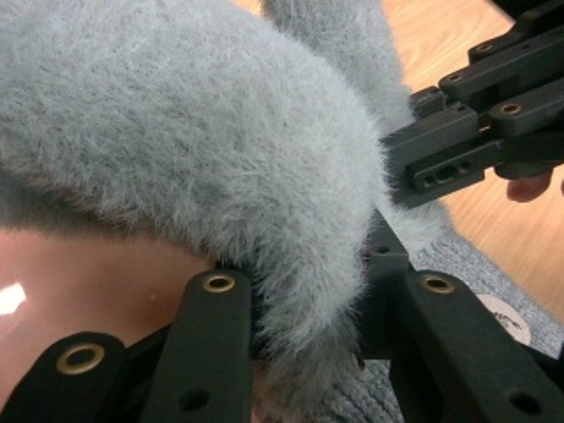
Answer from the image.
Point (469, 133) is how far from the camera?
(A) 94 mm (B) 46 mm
A
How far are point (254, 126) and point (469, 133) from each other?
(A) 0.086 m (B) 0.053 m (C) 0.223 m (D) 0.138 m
B
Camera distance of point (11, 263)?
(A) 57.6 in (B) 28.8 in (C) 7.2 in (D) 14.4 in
C
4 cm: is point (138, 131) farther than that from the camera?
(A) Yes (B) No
A
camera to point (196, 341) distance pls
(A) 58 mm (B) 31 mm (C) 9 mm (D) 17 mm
A
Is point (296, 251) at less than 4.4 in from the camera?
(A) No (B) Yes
B
